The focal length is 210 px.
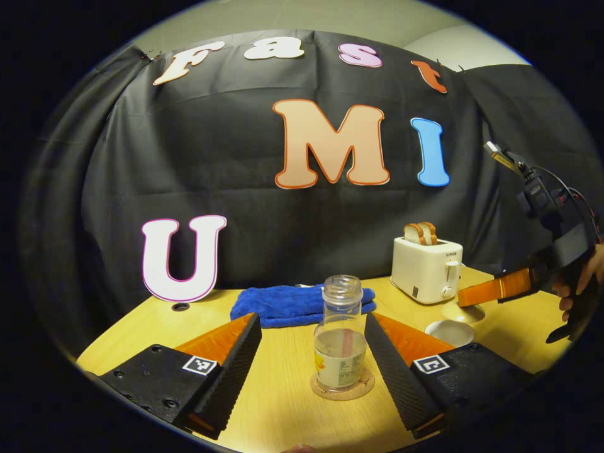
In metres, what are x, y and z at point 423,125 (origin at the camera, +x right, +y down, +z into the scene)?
(0.421, -0.411, 0.533)

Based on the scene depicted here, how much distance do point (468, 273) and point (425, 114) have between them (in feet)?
2.291

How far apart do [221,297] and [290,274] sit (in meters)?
0.226

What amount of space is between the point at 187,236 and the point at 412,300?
2.182 feet

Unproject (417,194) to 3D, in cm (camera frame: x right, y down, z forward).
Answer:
(37.9, -12.3, 57.9)

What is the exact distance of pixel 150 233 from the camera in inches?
19.35

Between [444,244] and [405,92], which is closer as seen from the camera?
[444,244]

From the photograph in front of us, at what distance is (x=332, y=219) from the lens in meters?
0.572

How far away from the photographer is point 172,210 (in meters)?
0.522

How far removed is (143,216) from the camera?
0.509 m

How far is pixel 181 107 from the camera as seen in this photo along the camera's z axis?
0.452 metres

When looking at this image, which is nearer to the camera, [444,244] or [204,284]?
[444,244]

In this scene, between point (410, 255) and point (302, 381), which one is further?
point (410, 255)

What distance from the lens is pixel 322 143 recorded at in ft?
1.704

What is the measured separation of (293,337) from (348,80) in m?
0.830

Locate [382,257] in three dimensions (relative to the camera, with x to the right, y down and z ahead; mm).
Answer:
(261, 116, 613)

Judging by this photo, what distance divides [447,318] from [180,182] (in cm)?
79.6

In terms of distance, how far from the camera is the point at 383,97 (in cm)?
51.1

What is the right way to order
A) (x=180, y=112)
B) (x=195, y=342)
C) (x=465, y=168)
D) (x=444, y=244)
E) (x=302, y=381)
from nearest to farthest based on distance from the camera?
(x=195, y=342), (x=302, y=381), (x=444, y=244), (x=180, y=112), (x=465, y=168)

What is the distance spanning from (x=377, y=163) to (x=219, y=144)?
1.528ft

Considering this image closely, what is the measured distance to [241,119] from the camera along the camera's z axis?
49.0 cm

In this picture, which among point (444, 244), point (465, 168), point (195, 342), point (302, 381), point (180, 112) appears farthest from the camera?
point (465, 168)

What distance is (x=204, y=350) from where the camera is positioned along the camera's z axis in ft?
0.260
